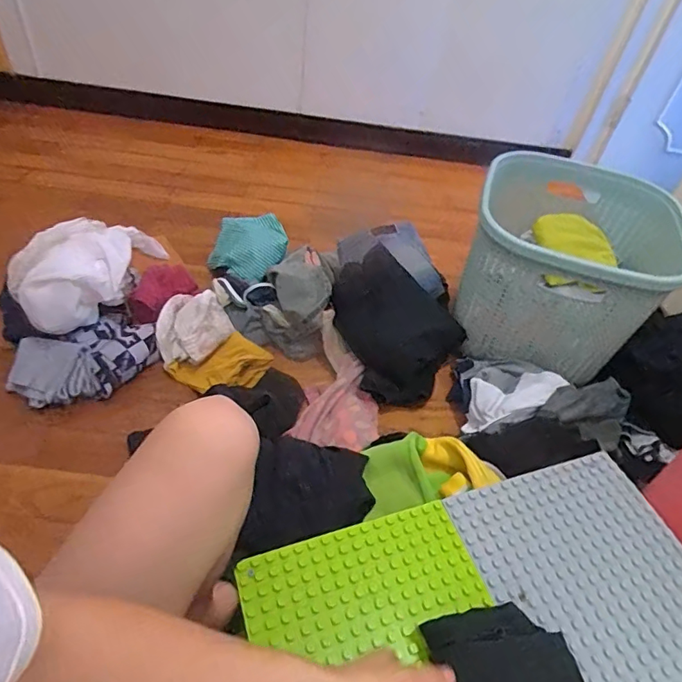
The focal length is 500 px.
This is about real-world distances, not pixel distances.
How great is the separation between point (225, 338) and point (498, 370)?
22.56 inches

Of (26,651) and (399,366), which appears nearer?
(26,651)

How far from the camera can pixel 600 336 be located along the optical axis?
101.7 cm

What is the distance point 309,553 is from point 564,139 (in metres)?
1.724

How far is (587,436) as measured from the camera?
941 millimetres

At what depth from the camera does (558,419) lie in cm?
92.1

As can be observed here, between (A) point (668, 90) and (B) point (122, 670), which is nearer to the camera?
(B) point (122, 670)

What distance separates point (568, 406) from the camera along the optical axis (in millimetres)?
922

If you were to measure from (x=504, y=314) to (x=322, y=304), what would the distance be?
0.380 meters

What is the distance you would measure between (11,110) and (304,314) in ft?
4.621

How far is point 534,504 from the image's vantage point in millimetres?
622

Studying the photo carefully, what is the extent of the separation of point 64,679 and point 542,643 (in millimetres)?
397

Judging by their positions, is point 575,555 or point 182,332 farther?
point 182,332

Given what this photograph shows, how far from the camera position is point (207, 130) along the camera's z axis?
1717mm

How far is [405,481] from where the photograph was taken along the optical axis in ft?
2.537

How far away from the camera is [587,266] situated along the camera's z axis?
890 millimetres

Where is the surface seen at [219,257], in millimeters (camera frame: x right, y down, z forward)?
(-300, -207, 1229)

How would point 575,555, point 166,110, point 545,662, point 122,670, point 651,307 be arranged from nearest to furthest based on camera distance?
1. point 122,670
2. point 545,662
3. point 575,555
4. point 651,307
5. point 166,110

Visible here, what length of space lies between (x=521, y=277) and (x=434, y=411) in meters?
0.332

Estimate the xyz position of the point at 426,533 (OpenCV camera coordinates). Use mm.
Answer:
(99, 222, 583)

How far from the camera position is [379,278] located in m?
1.100

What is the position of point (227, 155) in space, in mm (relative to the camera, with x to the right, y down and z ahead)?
(-379, -620, 1668)

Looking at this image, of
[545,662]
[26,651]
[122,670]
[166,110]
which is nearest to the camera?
[26,651]
